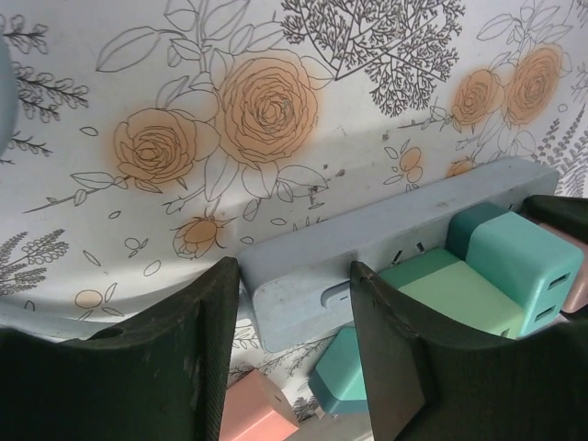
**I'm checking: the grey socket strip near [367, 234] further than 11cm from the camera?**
yes

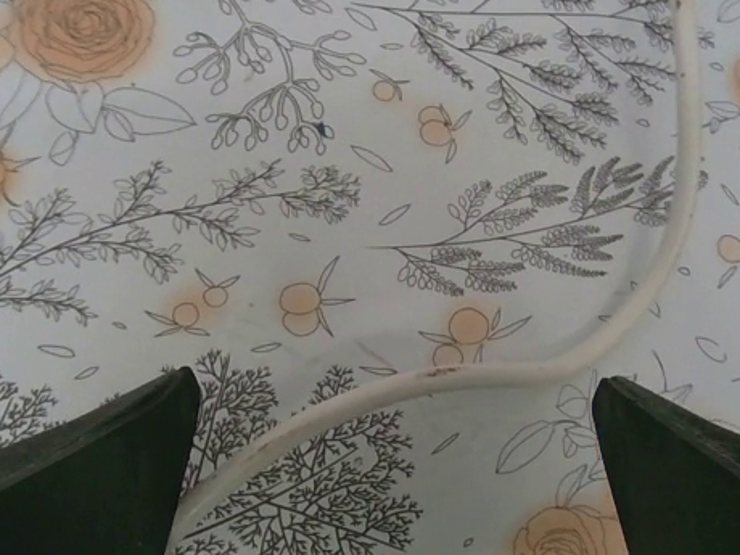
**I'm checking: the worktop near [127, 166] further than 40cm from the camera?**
no

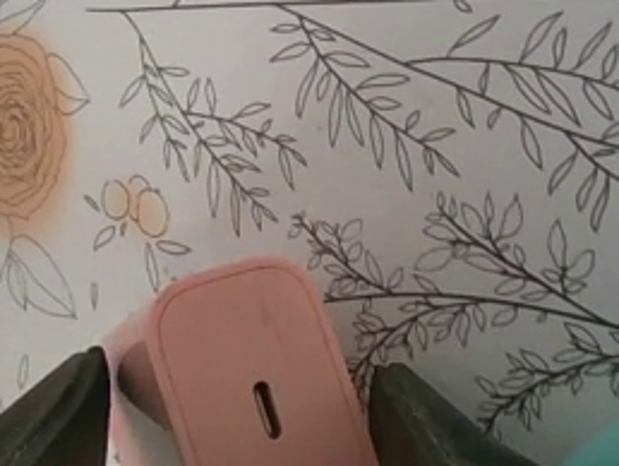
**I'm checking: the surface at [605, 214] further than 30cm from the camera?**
no

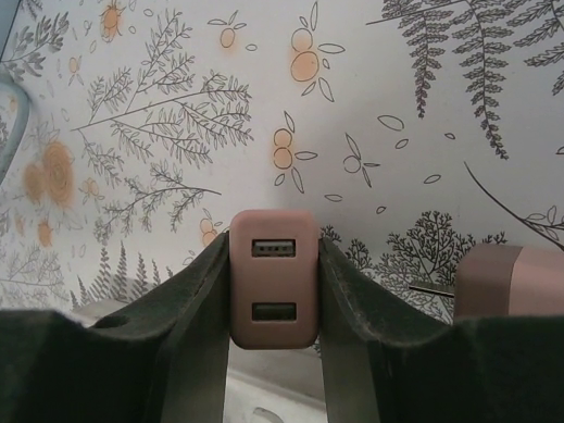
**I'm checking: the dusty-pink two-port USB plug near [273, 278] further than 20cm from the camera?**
no

